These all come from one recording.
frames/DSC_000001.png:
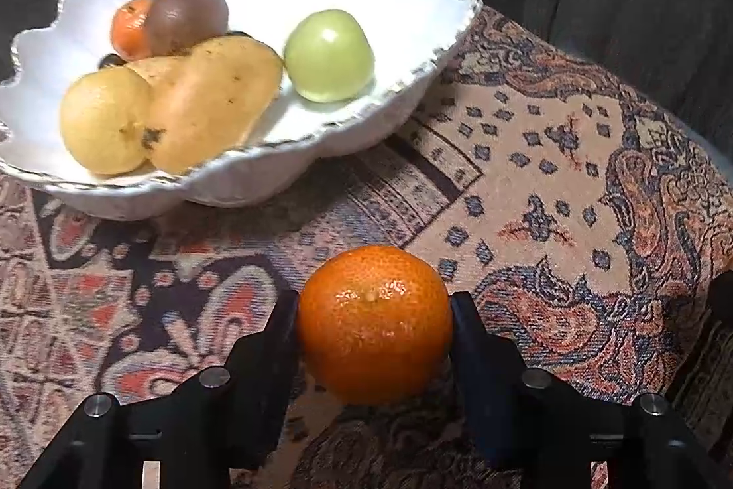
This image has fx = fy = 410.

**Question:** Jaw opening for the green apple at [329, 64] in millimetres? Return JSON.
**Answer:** {"answer_mm": 42}

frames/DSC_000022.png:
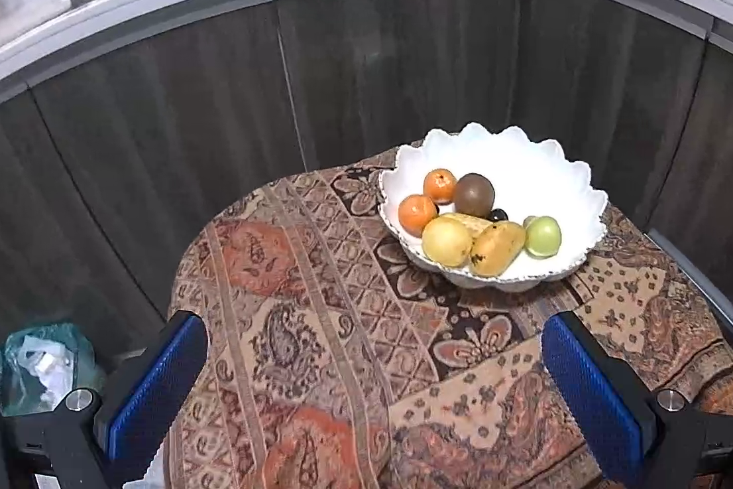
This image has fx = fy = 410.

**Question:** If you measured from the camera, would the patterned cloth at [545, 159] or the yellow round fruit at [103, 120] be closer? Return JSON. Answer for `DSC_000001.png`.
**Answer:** {"answer": "yellow round fruit"}

